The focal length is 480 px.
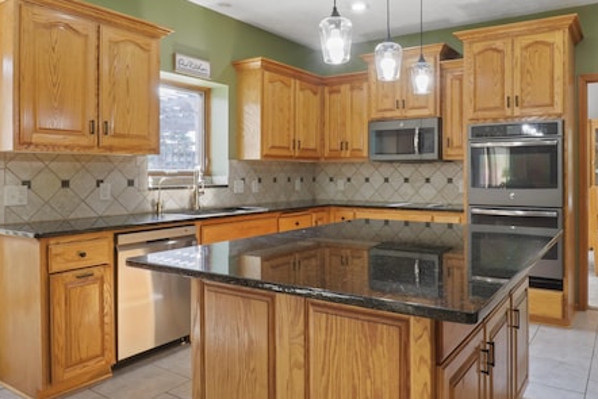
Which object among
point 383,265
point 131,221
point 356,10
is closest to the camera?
point 383,265

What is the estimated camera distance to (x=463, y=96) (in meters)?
4.26

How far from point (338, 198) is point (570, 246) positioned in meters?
2.54

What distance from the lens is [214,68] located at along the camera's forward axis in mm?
4371

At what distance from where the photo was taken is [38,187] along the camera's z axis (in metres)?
3.15

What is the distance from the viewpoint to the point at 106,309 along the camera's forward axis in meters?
2.94

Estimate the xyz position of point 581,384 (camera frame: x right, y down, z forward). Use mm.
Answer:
(1663, 1091, 2744)

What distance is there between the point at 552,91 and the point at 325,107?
2.37 meters

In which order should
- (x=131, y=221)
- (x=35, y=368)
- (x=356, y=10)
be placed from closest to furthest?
(x=35, y=368)
(x=131, y=221)
(x=356, y=10)

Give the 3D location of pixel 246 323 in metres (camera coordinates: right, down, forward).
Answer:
(-0.18, 0.43, 1.67)

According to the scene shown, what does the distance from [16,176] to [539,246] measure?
9.72 ft

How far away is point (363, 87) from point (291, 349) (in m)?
3.91

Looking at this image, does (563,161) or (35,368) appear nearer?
(35,368)

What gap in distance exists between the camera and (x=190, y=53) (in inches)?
163

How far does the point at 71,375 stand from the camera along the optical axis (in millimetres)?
2784

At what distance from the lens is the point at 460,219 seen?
13.8ft

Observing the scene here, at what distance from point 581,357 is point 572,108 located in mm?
2082

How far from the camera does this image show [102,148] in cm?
314

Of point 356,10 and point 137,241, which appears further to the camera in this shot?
point 356,10

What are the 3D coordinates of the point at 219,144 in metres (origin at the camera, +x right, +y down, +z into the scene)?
(-0.75, -0.54, 4.62)

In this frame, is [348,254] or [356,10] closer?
[348,254]

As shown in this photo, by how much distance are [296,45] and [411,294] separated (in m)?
4.69

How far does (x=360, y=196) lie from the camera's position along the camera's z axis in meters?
5.41
